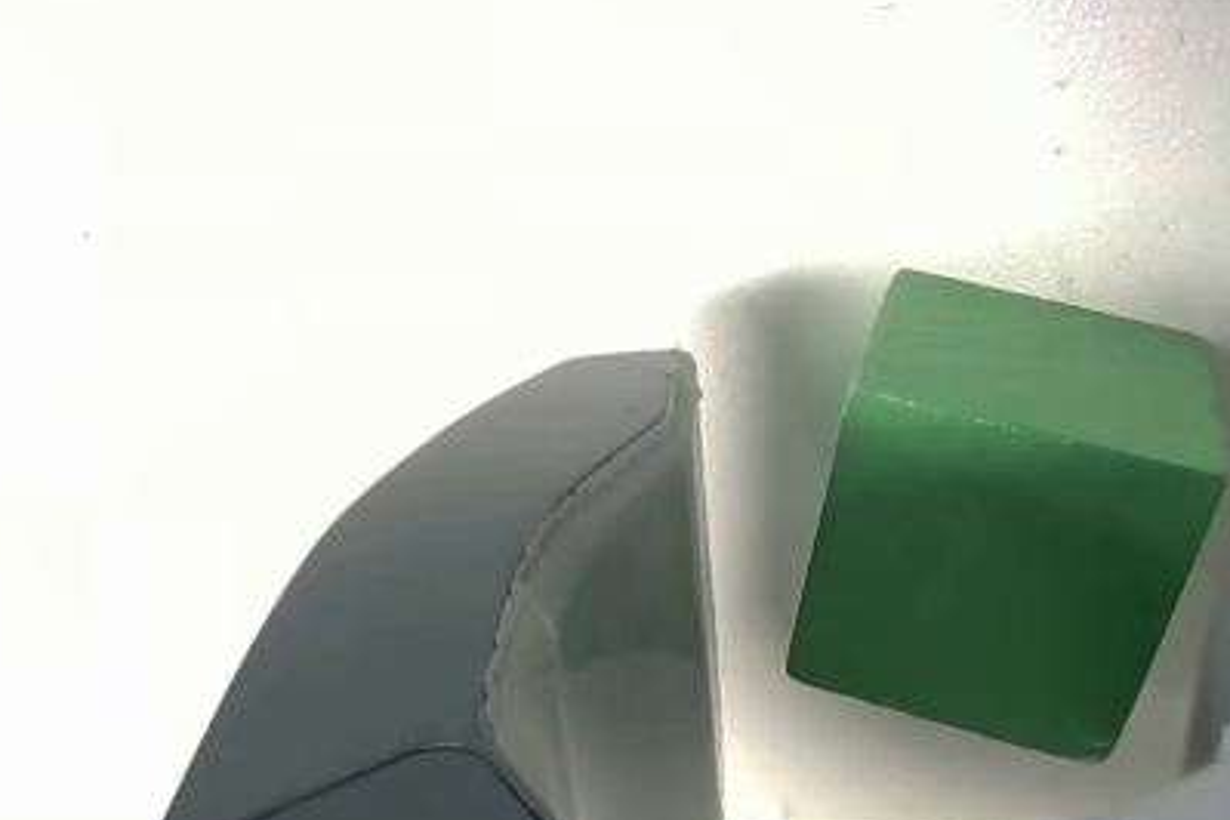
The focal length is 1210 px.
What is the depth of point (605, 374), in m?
0.115
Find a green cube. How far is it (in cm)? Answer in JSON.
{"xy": [1031, 454], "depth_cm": 12.4}
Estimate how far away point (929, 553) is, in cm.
13.2
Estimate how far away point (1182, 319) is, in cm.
15.1
